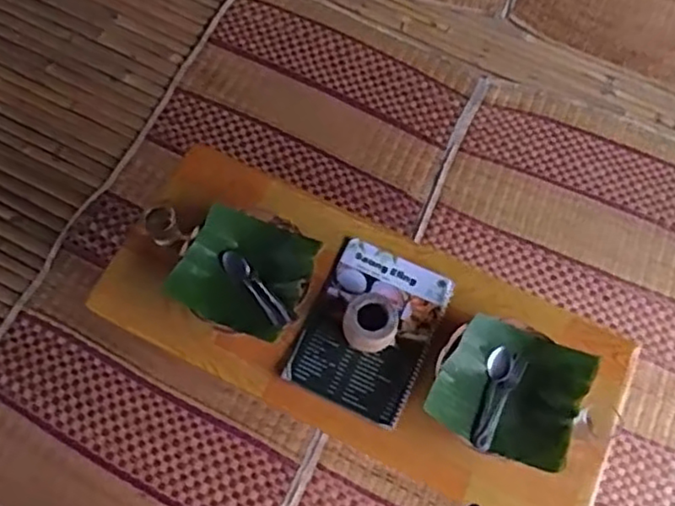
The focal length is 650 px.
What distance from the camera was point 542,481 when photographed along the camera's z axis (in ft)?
3.443

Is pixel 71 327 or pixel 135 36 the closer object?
pixel 71 327

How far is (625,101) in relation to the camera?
1.790 meters

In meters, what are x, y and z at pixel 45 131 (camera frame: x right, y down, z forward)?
(-0.752, -0.313, 1.677)

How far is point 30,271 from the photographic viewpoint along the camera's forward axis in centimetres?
151.3

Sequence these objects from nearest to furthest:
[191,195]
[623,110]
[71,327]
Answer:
[191,195] → [71,327] → [623,110]

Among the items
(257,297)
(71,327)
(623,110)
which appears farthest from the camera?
(623,110)

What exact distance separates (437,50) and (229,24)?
0.597 m

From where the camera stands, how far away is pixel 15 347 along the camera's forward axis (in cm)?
144.0

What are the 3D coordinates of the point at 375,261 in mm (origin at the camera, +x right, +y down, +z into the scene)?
(73, 17, 1229)

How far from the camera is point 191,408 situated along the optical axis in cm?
142.1

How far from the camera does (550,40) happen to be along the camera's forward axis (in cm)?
187.3

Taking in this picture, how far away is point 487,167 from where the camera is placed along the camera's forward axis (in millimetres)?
1685

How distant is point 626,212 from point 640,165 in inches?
5.86

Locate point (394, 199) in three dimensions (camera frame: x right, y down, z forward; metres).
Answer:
(0.143, -0.135, 1.634)

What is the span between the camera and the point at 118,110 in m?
1.699

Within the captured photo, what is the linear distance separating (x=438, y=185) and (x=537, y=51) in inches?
20.97

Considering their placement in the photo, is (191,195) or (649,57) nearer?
(191,195)

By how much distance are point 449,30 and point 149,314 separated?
1247 mm

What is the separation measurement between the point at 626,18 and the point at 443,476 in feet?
5.046

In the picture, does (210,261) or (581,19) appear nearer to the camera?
(210,261)

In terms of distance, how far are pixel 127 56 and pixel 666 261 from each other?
1.508m

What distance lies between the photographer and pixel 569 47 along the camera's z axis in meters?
1.864
